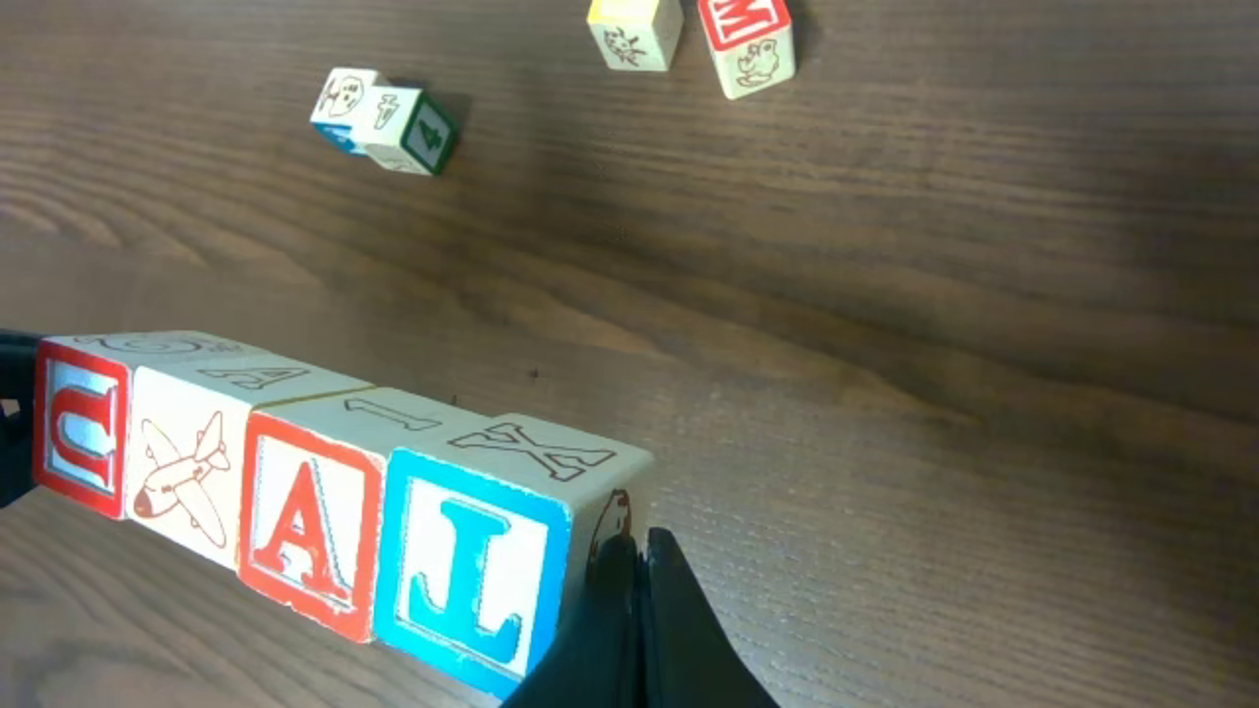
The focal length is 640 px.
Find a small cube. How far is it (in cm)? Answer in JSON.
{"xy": [736, 48], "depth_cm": 24.3}
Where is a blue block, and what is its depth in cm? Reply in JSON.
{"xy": [475, 533], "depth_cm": 8.5}
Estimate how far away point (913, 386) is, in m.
0.22
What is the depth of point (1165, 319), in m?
0.20
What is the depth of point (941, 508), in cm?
20.5
